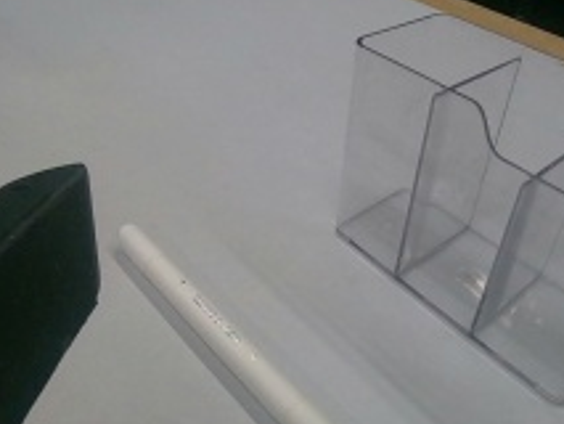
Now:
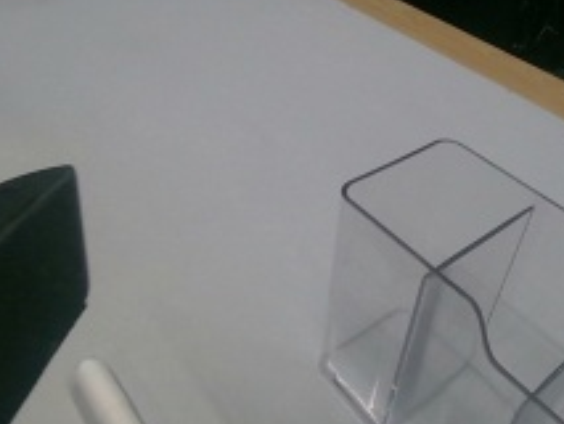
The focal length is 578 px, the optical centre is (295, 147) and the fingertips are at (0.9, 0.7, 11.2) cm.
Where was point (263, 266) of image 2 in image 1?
[276, 163]
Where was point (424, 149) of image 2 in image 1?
[424, 19]
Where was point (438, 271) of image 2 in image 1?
[447, 89]
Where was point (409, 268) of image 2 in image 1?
[419, 92]
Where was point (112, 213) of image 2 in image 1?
[134, 128]
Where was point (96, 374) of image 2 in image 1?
[136, 235]
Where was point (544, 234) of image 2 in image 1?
[532, 77]
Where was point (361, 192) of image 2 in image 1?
[374, 42]
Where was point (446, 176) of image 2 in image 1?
[444, 36]
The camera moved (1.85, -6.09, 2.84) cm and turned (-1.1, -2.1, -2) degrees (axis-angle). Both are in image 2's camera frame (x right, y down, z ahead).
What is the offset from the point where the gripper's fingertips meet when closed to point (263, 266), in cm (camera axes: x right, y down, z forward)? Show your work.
In image 1: (276, 163)
Lens distortion: small
Without the rotation = (276, 163) rotated by (1.1, 2.1, 2) degrees = (297, 152)
Shift in y = 152 - 266 = -114 px
Pixels from centre = 152 - 147 = 5 px
Depth = (focal length * move down - pixels from centre * move ahead) / shift = (578 * (-6.09) - 5 * 2.84) / (-114) = (-3520.02 - 14.2) / (-114) = -3534.22 / (-114) = 31.0 cm
Right of the camera = (x - centre x) * depth / focal length = (263 - 295) * 31.0 / 578 = -1.7 cm
Down from the camera = (y - centre y) * depth / focal length = (266 - 147) * 31.0 / 578 = 6.4 cm
From the fingertips = (right, down, depth) - fingertips = (-1.7, 6.4, 31.0) - (0.9, 0.7, 11.2) = (-2.6, 5.7, 19.8) cm
Between the fingers? no
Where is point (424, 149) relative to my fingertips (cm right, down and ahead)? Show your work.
In image 1: (424, 19)
Lens distortion: small
Without the rotation = (424, 19) rotated by (1.1, 2.1, 2) degrees = (452, 11)
Shift in y = 11 - 149 = -138 px
Pixels from centre = 11 - 147 = -136 px
Depth = (focal length * move down - pixels from centre * move ahead) / shift = (578 * (-6.09) - (-136) * 2.84) / (-138) = (-3520.02 - (-386.24)) / (-138) = -3133.78 / (-138) = 22.7 cm
Right of the camera = (x - centre x) * depth / focal length = (424 - 295) * 22.7 / 578 = 5.1 cm
Down from the camera = (y - centre y) * depth / focal length = (149 - 147) * 22.7 / 578 = 0.1 cm
From the fingertips = (right, down, depth) - fingertips = (5.1, 0.1, 22.7) - (0.9, 0.7, 11.2) = (4.2, -0.6, 11.5) cm
Between the fingers? no
